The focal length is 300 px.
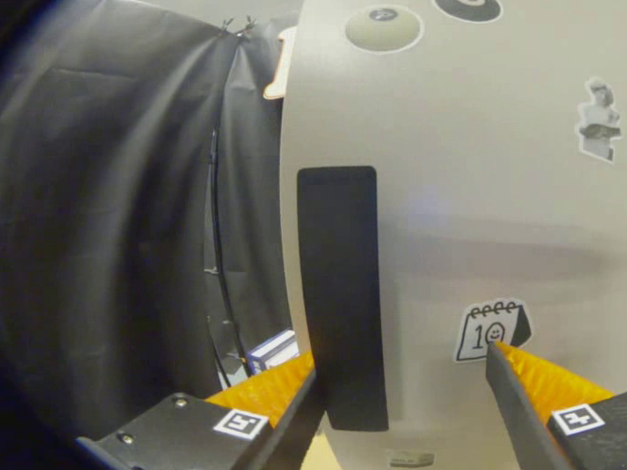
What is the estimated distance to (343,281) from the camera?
0.359 ft

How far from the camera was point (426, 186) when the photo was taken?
0.403ft

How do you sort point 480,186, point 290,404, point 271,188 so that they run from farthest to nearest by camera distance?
point 271,188
point 480,186
point 290,404

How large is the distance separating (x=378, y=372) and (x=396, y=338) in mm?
27

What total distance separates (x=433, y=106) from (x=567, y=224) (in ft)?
0.315

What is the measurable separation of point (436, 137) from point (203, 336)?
93.0 centimetres

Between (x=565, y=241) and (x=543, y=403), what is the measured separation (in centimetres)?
9.4

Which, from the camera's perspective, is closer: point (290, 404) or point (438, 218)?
point (290, 404)

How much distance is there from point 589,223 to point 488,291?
0.231 ft

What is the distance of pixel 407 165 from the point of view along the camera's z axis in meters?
0.124

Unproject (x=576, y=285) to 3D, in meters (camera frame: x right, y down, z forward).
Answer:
(0.133, 0.032, 0.108)

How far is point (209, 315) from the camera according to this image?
35.01 inches

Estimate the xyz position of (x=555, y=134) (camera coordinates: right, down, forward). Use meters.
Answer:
(0.114, -0.060, 0.104)

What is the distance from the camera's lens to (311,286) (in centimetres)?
11.2

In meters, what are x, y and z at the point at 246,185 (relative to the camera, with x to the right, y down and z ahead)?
(-0.192, -0.152, 0.810)

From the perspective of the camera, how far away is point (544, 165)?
0.108 meters

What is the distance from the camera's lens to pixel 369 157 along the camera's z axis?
12.7cm

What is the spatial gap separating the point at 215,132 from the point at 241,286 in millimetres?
524

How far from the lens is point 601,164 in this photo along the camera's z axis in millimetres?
98

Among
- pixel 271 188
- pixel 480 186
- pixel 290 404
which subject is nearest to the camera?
pixel 290 404

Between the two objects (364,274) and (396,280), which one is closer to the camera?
(364,274)

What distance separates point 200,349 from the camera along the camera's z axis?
2.689 ft

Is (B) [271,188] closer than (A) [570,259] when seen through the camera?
No
